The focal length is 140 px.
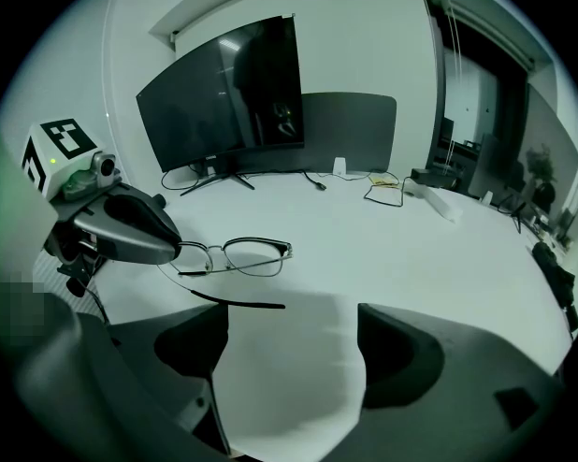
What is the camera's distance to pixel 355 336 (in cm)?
10.3

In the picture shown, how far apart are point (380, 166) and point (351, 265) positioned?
0.40 m

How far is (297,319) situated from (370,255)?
0.410ft

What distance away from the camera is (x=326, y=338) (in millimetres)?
106

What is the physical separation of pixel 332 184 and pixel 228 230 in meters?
0.30

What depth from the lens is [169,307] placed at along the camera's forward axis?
0.452 ft

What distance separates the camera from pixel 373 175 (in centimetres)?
41.3

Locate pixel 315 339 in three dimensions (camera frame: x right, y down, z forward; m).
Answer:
(0.024, 0.097, 0.106)

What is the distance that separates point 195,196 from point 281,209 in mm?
342

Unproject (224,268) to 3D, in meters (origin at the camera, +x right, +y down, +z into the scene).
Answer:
(-0.089, 0.053, 0.183)

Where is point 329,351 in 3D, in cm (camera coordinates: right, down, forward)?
(3.5, 10.3, 9.7)

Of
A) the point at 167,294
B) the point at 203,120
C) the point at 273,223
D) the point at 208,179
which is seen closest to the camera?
the point at 167,294

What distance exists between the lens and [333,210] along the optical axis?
0.27 m

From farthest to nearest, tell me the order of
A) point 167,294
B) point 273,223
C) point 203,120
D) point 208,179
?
point 208,179, point 203,120, point 273,223, point 167,294

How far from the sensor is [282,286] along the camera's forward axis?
15.5cm

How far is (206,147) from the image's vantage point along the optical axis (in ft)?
1.28

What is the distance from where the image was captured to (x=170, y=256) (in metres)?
0.11

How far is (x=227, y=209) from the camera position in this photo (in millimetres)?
321

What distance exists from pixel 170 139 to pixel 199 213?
0.36 metres

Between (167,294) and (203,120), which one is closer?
(167,294)

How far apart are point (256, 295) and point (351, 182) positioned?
38.7 centimetres

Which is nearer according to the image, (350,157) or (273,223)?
(273,223)
